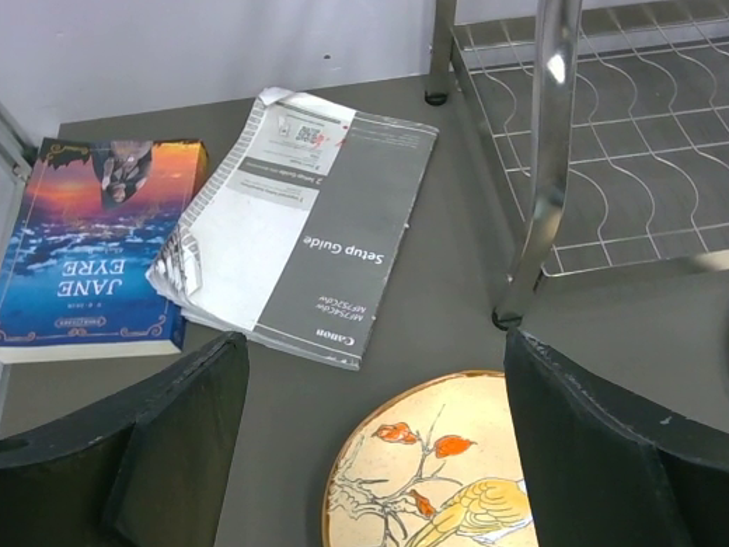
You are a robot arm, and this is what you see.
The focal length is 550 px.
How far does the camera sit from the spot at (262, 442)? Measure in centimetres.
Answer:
39.7 centimetres.
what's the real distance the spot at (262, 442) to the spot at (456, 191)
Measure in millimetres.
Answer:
278 millimetres.
